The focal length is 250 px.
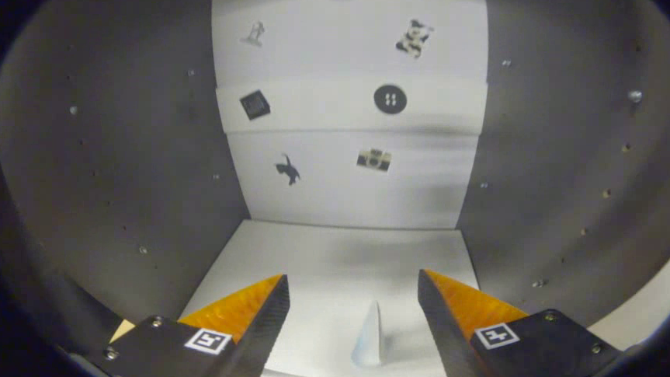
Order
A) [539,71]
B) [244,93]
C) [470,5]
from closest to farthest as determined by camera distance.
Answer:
[539,71] < [470,5] < [244,93]

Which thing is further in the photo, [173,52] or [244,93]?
[244,93]

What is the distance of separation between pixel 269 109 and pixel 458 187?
0.305 metres

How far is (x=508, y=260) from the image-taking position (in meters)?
0.207

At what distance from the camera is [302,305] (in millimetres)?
271

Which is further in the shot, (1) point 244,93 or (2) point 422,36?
(1) point 244,93

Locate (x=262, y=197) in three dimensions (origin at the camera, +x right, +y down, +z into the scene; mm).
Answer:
(-125, 19, 424)

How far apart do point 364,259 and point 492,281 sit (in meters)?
0.172

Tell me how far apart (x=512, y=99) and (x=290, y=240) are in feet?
1.189

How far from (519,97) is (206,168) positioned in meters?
0.392

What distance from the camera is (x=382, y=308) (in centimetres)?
25.9

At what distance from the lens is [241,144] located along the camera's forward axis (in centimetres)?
37.1

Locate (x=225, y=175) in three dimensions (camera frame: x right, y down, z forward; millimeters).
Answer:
(-172, -22, 372)

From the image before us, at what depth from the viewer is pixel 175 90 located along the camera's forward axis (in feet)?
0.791

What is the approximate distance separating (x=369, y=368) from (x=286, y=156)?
33.2 cm

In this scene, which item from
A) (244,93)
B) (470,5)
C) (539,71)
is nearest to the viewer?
(539,71)

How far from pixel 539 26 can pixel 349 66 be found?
22.9 centimetres

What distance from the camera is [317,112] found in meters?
0.325

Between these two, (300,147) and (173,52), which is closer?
(173,52)

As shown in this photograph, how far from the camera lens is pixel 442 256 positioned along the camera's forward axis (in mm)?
321

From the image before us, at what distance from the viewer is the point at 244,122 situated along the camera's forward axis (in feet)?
1.145

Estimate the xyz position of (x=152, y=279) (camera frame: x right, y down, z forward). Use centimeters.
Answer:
(-20.3, 11.5, 20.9)

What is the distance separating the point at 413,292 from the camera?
275 mm
